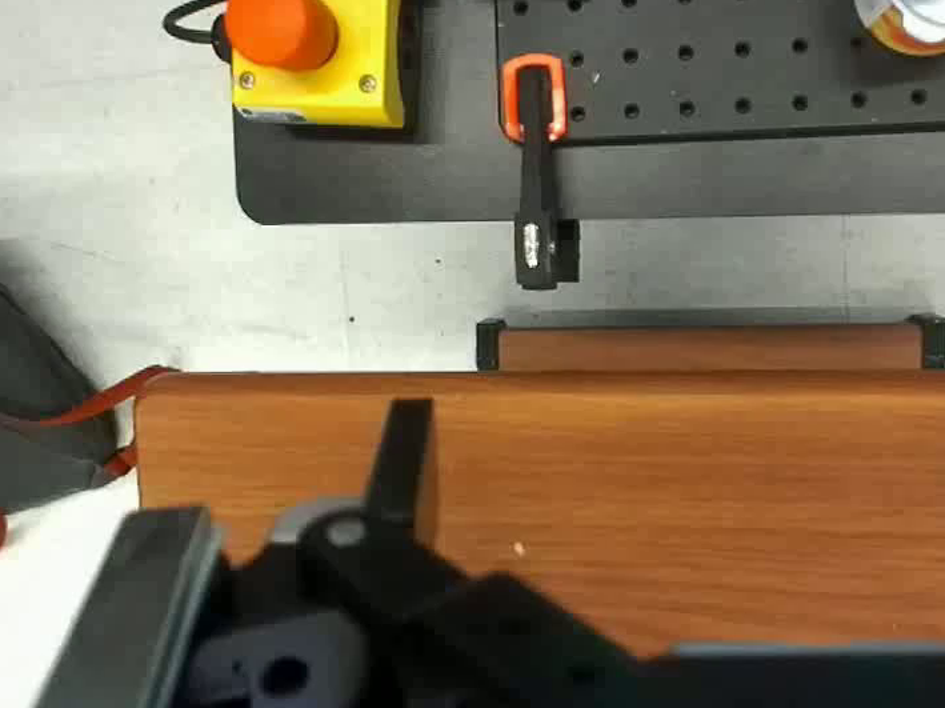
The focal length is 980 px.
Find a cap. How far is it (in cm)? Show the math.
Position in the image: (279, 20)
Edges: (227, 8), (336, 35)
Span in pixels = √((336 − 227)² + (35 − 8)²) = 112 px
True span ≈ 4.6 cm
Depth = focal length × true span ÷ span in pixels = 980 × 4.6 ÷ 112 = 40.2 cm
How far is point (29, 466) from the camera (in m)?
1.198
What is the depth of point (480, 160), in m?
0.489
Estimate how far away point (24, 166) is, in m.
1.224
